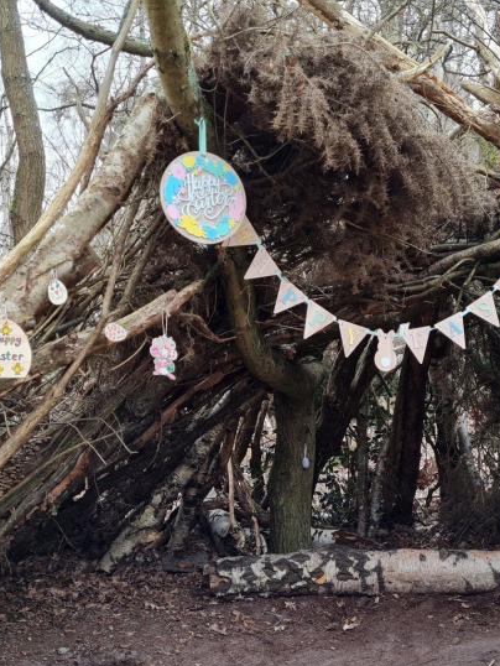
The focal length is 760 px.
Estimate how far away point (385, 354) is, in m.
4.012
